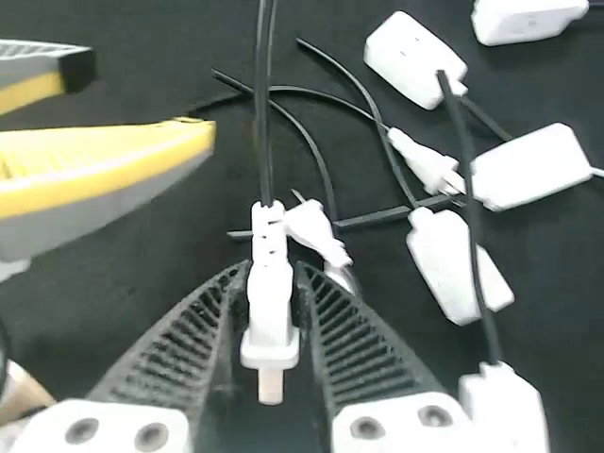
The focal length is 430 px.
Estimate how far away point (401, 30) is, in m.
0.239
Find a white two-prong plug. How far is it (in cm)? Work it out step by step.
Position in the image: (271, 339)
Edge pixels: (269, 207), (269, 404)
Size in pixels = 404 - 207 = 197 px
True size: about 5.8 cm
Depth = focal length * true size / size in pixels = 430 * 5.8 / 197 = 12.7 cm
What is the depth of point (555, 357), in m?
0.214
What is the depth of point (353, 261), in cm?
23.1
